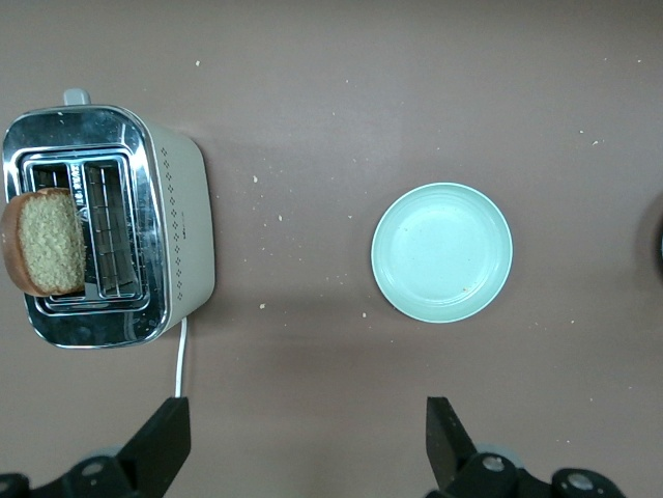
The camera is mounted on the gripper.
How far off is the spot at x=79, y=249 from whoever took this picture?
16.1 inches

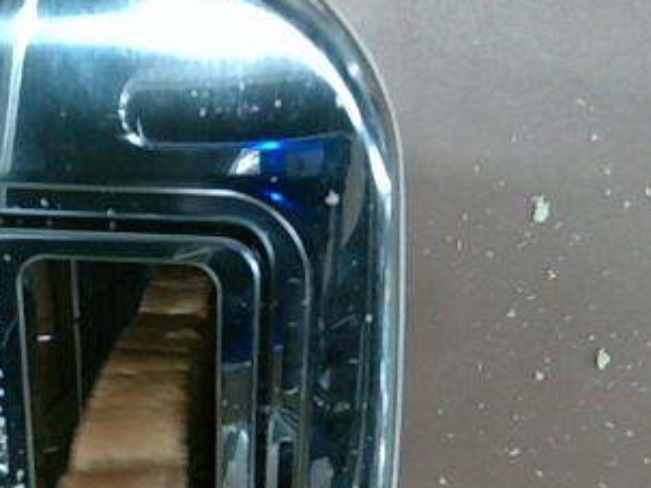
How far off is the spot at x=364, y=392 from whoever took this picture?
5.9 inches

